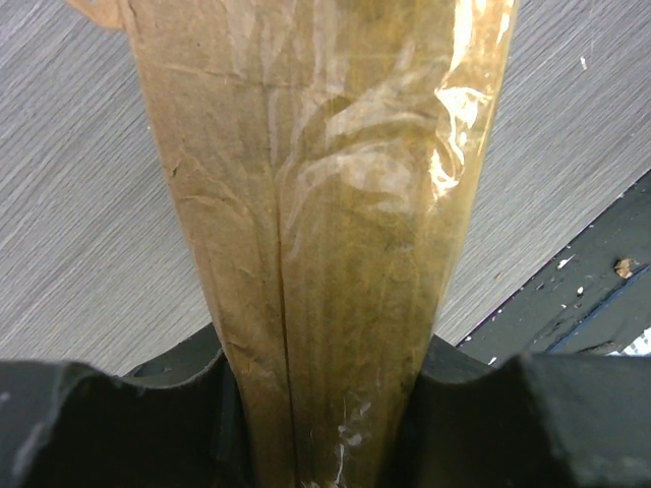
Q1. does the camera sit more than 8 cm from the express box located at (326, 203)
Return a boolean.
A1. False

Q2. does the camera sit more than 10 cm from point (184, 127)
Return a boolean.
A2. False

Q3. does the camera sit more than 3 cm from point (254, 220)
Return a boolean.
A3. True

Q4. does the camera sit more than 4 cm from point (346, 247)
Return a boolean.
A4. True

